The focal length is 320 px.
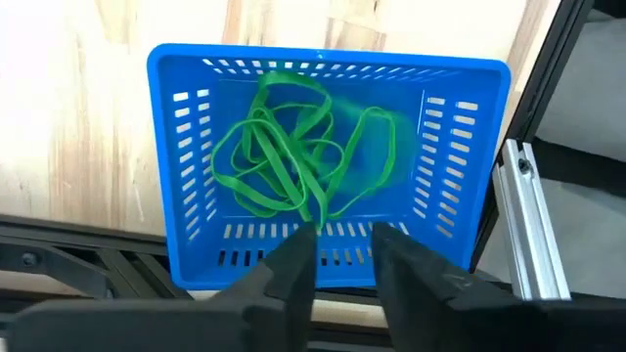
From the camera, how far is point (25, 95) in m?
0.169

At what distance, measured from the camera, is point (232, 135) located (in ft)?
0.610

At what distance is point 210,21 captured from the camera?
0.168 metres

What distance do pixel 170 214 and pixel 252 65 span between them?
75mm

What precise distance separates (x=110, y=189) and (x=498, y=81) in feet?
0.715

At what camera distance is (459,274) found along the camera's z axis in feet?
0.223

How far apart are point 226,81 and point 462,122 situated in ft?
0.420

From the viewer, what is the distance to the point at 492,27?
0.185 meters

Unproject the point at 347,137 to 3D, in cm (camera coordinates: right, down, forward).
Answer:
(2.0, -2.5, 19.5)

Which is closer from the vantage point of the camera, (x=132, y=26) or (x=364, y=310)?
(x=132, y=26)

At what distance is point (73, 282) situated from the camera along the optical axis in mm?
174

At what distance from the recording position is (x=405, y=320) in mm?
77

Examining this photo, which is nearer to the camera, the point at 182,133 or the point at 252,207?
the point at 182,133

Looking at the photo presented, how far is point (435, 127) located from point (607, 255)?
0.205 meters

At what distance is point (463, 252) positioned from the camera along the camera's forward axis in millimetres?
165

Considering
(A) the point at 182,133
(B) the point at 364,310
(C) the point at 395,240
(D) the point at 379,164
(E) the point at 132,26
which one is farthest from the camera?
(B) the point at 364,310

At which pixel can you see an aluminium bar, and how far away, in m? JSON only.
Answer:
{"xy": [522, 215], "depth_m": 0.188}

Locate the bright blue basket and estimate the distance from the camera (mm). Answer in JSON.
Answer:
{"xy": [186, 147], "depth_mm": 148}

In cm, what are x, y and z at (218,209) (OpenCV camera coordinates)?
(-6.0, 1.9, 19.5)
